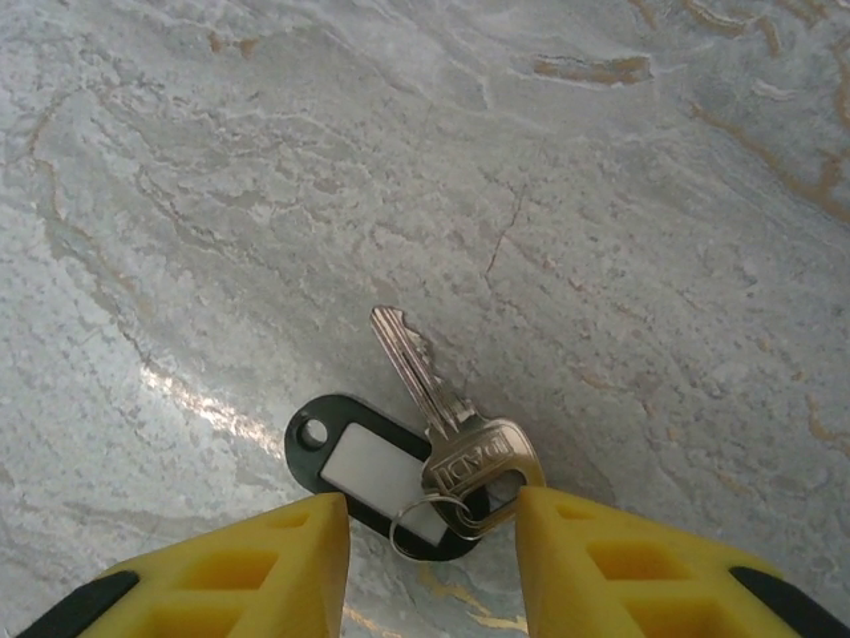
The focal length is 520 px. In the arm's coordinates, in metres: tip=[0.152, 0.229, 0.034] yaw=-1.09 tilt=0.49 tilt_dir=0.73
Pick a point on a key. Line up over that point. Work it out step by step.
Key: pixel (476, 448)
Where the gripper would land: (442, 488)
Error right in the picture ~ 0.007 m
Error up in the picture ~ 0.009 m
Picture right, in the arm's axes = (cos(yaw), sin(yaw)) = (cos(-1.09), sin(-1.09)) = (0.462, -0.887)
Picture up, in the arm's axes = (-sin(yaw), cos(yaw)) = (0.887, 0.462)
Move = error right * picture right + error up * picture up = 0.007 * (0.462, -0.887) + 0.009 * (0.887, 0.462) = (0.011, -0.002) m
Goal = tip + move = (0.152, 0.229) + (0.011, -0.002) = (0.163, 0.227) m
Distance to move = sqrt(0.011**2 + (-0.002)**2) = 0.011 m
Already lined up (within 0.02 m)? 0.011 < 0.02, so yes
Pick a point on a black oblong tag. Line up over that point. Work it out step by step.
Black oblong tag: pixel (335, 411)
Where the gripper would land: (442, 488)
Error right in the picture ~ -0.024 m
Error up in the picture ~ 0.016 m
Picture right, in the arm's axes = (cos(yaw), sin(yaw)) = (cos(-1.09), sin(-1.09)) = (0.462, -0.887)
Picture up, in the arm's axes = (-sin(yaw), cos(yaw)) = (0.887, 0.462)
Move = error right * picture right + error up * picture up = -0.024 * (0.462, -0.887) + 0.016 * (0.887, 0.462) = (0.003, 0.029) m
Goal = tip + move = (0.152, 0.229) + (0.003, 0.029) = (0.155, 0.258) m
Distance to move = sqrt(0.003**2 + 0.029**2) = 0.029 m
Already lined up (within 0.02 m)? 0.029 >= 0.02, so no
